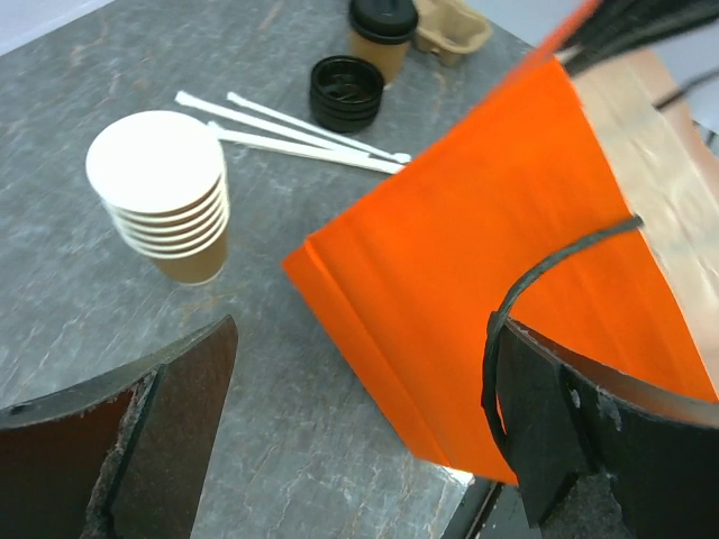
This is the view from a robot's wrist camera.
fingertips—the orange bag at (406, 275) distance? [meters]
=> 0.120 meters
